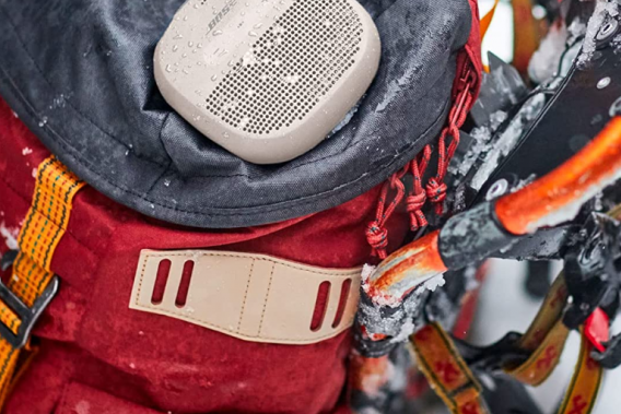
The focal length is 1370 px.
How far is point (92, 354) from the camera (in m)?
0.651
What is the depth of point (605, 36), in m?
0.607
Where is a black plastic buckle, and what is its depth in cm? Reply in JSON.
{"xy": [16, 309], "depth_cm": 65.4}
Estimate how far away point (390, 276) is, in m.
0.619
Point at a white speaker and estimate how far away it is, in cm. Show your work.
Position in the image: (267, 58)
Endpoints: (157, 84), (376, 30)
Apparent size = √((376 - 157)² + (84 - 30)²) = 226 px
Actual size ≈ 10.1 cm
Distance = focal length · actual size / apparent size = 1370 · 10.1 / 226 = 61.2 cm
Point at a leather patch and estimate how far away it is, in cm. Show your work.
Position in the image: (247, 295)
Endpoints: (136, 280), (356, 308)
Apparent size = √((356 - 136)² + (308 - 280)²) = 222 px
Actual size ≈ 10.2 cm
Distance = focal length · actual size / apparent size = 1370 · 10.2 / 222 = 62.9 cm
